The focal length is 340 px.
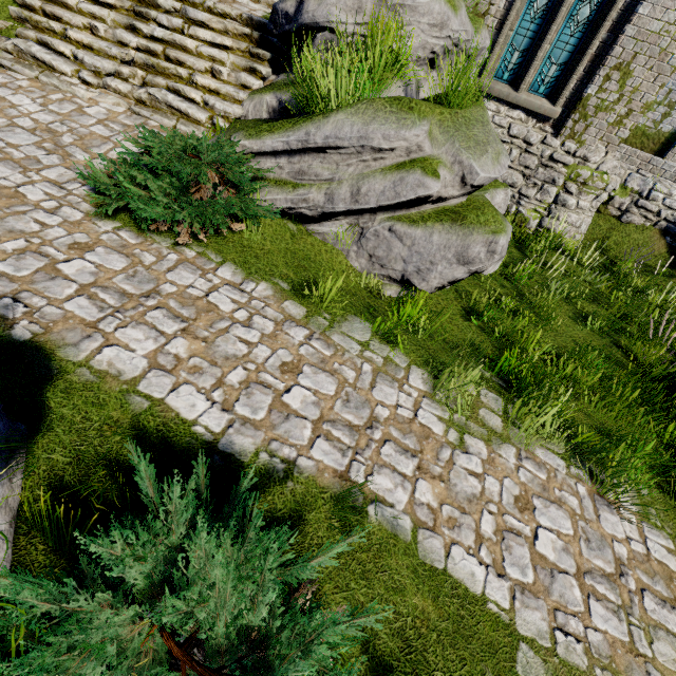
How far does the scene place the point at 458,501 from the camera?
10.6 feet

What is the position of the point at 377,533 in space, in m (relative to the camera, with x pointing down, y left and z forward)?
(1.62, -0.33, 2.79)

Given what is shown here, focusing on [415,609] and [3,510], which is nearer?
[3,510]

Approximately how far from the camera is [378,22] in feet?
16.6

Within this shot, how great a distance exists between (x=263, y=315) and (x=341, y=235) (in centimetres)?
226

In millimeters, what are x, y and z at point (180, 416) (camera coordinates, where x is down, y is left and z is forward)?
(679, 1363, 2918)

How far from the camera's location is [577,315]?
730 centimetres

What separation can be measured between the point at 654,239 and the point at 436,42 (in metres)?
8.87

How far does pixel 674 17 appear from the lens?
7258 millimetres

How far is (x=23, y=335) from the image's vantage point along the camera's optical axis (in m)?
2.95

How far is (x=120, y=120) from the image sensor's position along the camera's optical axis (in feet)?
18.8

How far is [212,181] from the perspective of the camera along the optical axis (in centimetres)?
453

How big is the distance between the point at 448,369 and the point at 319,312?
5.83 feet

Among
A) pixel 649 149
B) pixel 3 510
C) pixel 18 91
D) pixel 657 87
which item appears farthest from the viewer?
pixel 649 149

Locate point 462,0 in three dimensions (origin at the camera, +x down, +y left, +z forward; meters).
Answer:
(-5.98, -2.20, 5.98)

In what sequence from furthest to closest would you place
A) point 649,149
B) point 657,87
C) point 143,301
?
point 649,149 → point 657,87 → point 143,301

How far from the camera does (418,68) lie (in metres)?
6.11

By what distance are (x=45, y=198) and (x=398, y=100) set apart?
4.70 metres

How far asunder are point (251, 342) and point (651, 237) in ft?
40.3

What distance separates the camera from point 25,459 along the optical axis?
236cm

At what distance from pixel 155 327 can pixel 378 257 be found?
3526 mm

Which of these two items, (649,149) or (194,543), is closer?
(194,543)

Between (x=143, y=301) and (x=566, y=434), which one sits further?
(x=566, y=434)
